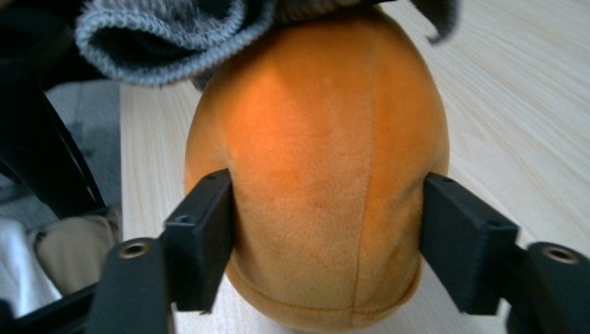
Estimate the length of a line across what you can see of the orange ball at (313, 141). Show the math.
True span ≈ 8.3 cm
Edges: (266, 42), (393, 309)
Apparent span = √((393 − 266)² + (309 − 42)²) = 296 px
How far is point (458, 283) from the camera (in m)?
0.074
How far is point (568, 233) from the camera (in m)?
0.174
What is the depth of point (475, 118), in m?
0.235
